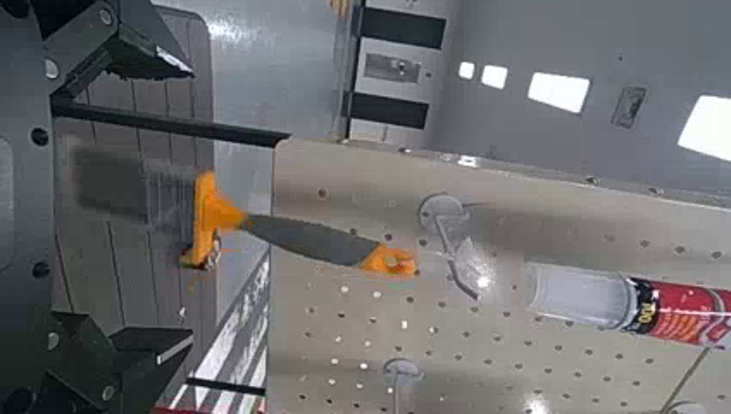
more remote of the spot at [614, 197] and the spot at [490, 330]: The spot at [490, 330]
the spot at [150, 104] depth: 0.56 m
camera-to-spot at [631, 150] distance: 2.37 m
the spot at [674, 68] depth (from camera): 2.12 m
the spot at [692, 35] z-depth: 2.04 m
